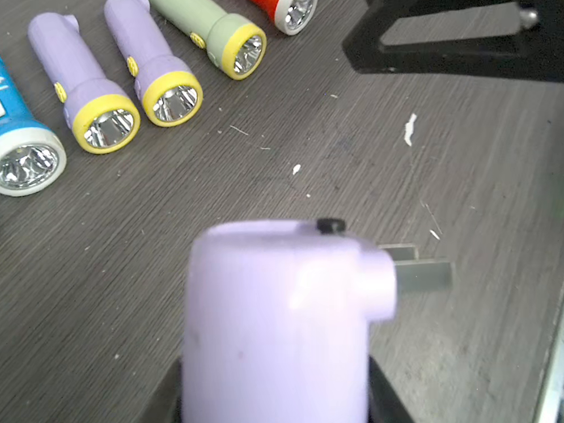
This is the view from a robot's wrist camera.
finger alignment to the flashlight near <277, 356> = right by 0 centimetres and up by 3 centimetres
